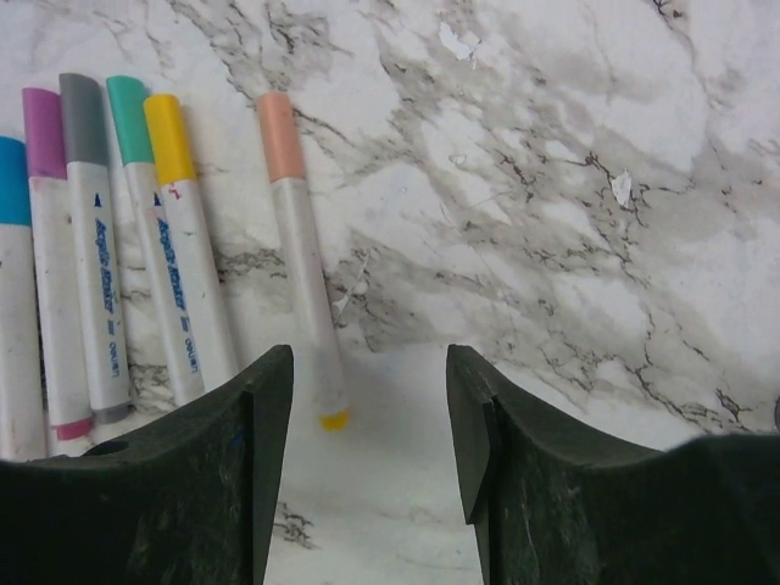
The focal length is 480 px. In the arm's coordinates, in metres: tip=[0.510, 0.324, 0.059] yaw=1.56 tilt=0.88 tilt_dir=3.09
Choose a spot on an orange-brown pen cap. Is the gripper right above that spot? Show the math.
Orange-brown pen cap: at (274, 109)
Spot straight below the gripper: (367, 342)
Error right in the image ≈ -0.033 m
Error up in the image ≈ 0.084 m
Image right, in the arm's axes = (cos(yaw), sin(yaw)) = (cos(1.56), sin(1.56)) = (0.011, 1.000)
Image up, in the arm's axes = (-sin(yaw), cos(yaw)) = (-1.000, 0.011)
Move = error right * image right + error up * image up = -0.033 * (0.011, 1.000) + 0.084 * (-1.000, 0.011) = (-0.084, -0.032) m
Target = tip + move = (0.510, 0.324) + (-0.084, -0.032) = (0.426, 0.292) m
Distance to move = sqrt((-0.084)^2 + (-0.032)^2) = 0.090 m
Lined up (within 0.02 m)? 0.090 >= 0.02, so no
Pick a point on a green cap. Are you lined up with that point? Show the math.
Green cap: at (128, 94)
Spot straight below the gripper: (367, 342)
Error right in the image ≈ -0.083 m
Error up in the image ≈ 0.087 m
Image right, in the arm's axes = (cos(yaw), sin(yaw)) = (cos(1.56), sin(1.56)) = (0.011, 1.000)
Image up, in the arm's axes = (-sin(yaw), cos(yaw)) = (-1.000, 0.011)
Move = error right * image right + error up * image up = -0.083 * (0.011, 1.000) + 0.087 * (-1.000, 0.011) = (-0.088, -0.082) m
Target = tip + move = (0.510, 0.324) + (-0.088, -0.082) = (0.422, 0.242) m
Distance to move = sqrt((-0.088)^2 + (-0.082)^2) = 0.120 m
Lined up (within 0.02 m)? 0.120 >= 0.02, so no
